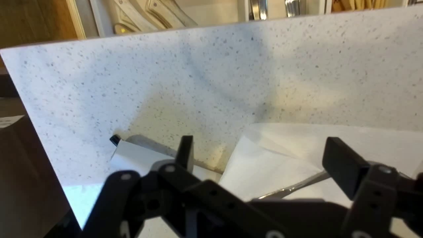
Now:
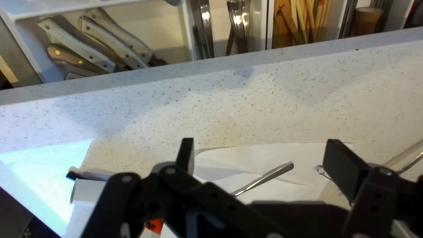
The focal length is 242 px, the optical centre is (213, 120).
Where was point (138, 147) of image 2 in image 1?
[189, 110]
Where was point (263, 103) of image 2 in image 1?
[329, 65]
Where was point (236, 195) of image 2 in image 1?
[290, 191]
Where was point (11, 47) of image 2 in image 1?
[87, 12]
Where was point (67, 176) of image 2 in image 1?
[111, 138]
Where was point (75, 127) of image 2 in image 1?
[132, 75]
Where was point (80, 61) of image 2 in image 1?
hidden
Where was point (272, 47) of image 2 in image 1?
hidden
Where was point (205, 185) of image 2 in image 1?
on the gripper
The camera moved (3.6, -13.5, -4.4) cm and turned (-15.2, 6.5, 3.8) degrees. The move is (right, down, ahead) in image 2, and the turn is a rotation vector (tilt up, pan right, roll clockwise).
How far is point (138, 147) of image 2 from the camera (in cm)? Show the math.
In image 1: (189, 110)
Lens distortion: small
Corrected for the turn = (189, 110) rotated by (15.2, -6.5, -3.8) degrees = (156, 45)
Parallax in y = 45 - 147 = -102 px
Pixels from centre = 45 - 120 = -75 px
Depth = (focal length * move down - pixels from centre * move ahead) / parallax = (242 * (-13.5) - (-75) * (-4.4)) / (-102) = (-3267 - 330) / (-102) = -3597 / (-102) = 35.3 cm
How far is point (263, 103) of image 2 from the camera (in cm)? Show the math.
In image 1: (329, 65)
Lens distortion: small
Corrected for the turn = (329, 65) rotated by (15.2, -6.5, -3.8) degrees = (301, -11)
Parallax in y = -11 - 103 = -114 px
Pixels from centre = -11 - 120 = -131 px
Depth = (focal length * move down - pixels from centre * move ahead) / parallax = (242 * (-13.5) - (-131) * (-4.4)) / (-114) = (-3267 - 576.4) / (-114) = -3843.4 / (-114) = 33.7 cm
